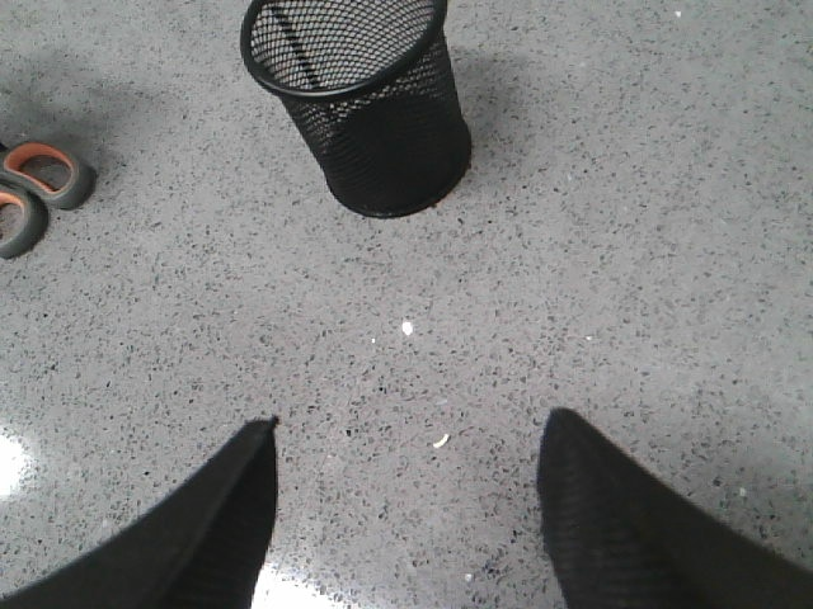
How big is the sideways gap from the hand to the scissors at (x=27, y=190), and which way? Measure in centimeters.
My estimate is 23cm to the left.

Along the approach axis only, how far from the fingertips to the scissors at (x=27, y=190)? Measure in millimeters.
About 286mm.

